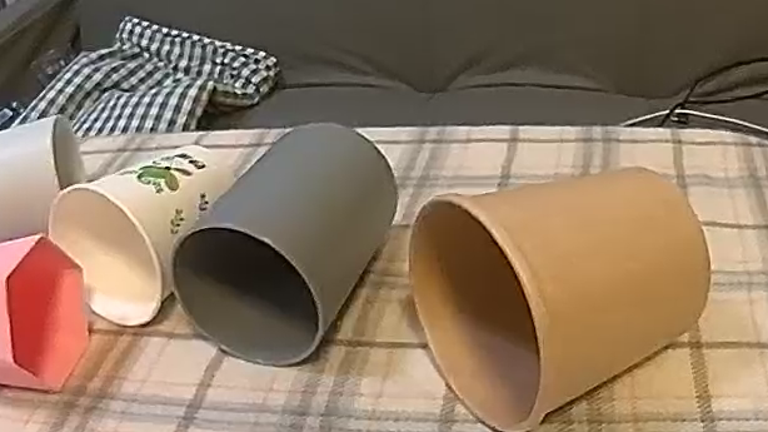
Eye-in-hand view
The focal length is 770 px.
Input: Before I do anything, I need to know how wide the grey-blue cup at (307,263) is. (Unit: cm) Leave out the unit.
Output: 6.5
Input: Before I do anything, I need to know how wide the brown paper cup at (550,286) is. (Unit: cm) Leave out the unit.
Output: 7.4
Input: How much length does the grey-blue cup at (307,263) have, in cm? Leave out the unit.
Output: 11.4
